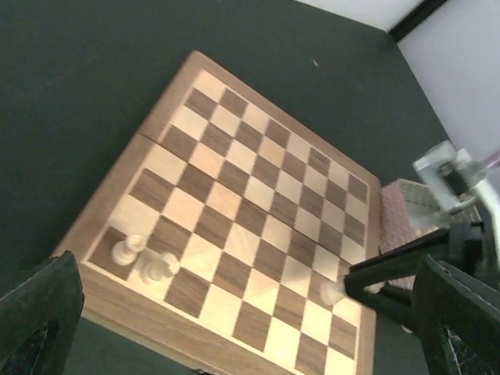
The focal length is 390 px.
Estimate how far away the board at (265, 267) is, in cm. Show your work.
Real span ~ 28.5 cm
Edges: (114, 164), (373, 342)
Span in the image = sqrt((373 - 114)**2 + (342 - 164)**2) = 314 px
Depth = focal length * real span / span in the image = 390 * 28.5 / 314 = 35.4 cm
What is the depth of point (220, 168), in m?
0.36
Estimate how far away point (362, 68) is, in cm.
68.1
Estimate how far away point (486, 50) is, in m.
0.74
